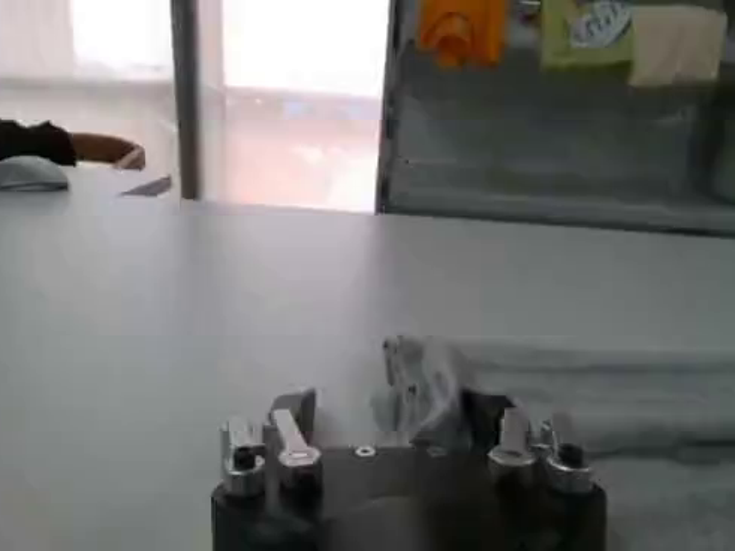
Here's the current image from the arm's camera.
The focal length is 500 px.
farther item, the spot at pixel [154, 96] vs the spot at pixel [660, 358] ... spot at pixel [154, 96]
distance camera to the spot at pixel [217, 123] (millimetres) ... 1730
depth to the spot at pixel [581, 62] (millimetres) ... 1046
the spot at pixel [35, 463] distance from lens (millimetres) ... 190
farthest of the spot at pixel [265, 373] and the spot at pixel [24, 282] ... spot at pixel [24, 282]
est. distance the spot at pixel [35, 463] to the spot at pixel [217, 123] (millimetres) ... 1702
